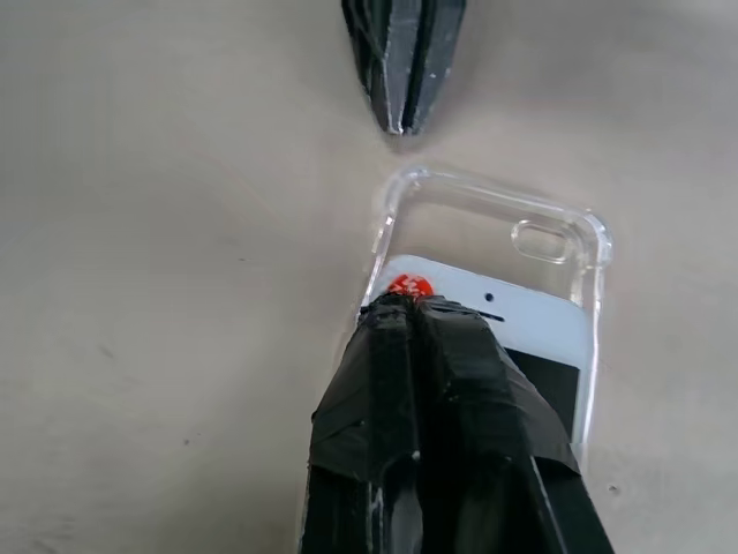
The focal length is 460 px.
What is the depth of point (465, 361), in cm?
6.6
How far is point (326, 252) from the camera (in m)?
0.102
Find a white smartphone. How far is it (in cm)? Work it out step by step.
Position in the image: (544, 331)
Edge pixels: (409, 255), (590, 384)
Apparent size = sqrt((590 - 409)^2 + (384 - 255)^2) = 222 px
Physical size ≈ 4.8 cm
Distance from the camera = focal length * physical size / apparent size = 460 * 4.8 / 222 = 9.9 cm
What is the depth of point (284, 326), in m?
0.097
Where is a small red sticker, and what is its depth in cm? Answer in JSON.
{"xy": [413, 285], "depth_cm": 10.0}
